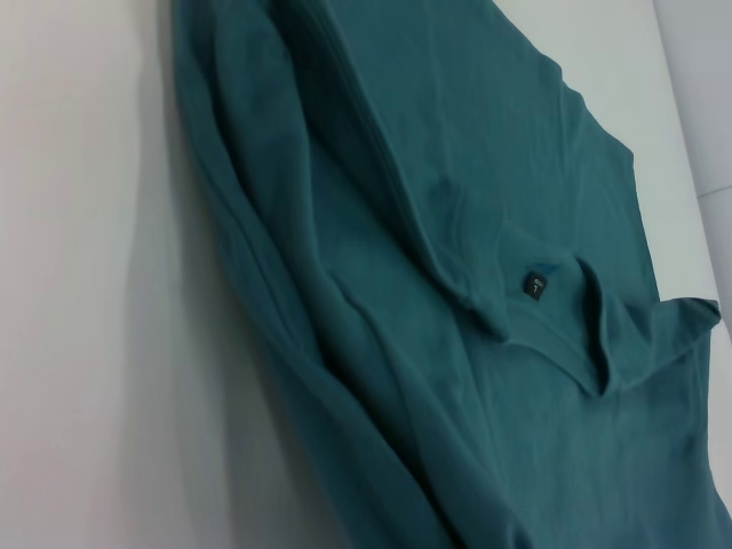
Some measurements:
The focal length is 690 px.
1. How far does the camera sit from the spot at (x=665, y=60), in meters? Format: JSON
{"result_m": 1.046}
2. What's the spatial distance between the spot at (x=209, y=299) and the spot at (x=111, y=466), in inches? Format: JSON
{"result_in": 2.3}
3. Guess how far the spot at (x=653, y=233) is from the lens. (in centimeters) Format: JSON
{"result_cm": 69.9}
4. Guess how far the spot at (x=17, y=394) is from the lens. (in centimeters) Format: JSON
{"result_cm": 16.0}
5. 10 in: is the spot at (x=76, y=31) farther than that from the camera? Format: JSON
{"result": false}
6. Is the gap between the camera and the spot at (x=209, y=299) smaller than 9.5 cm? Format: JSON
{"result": false}
